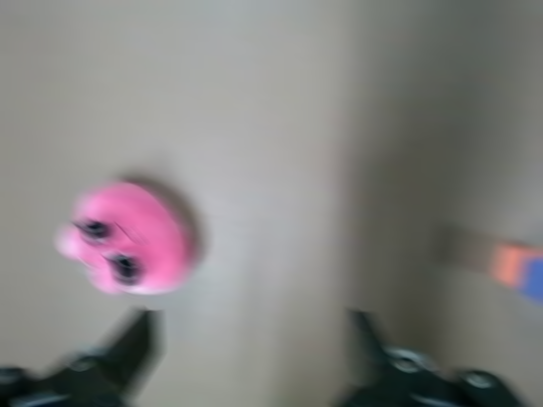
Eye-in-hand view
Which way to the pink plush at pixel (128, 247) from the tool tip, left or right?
Left.
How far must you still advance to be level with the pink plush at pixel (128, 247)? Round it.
Around 0.30m.
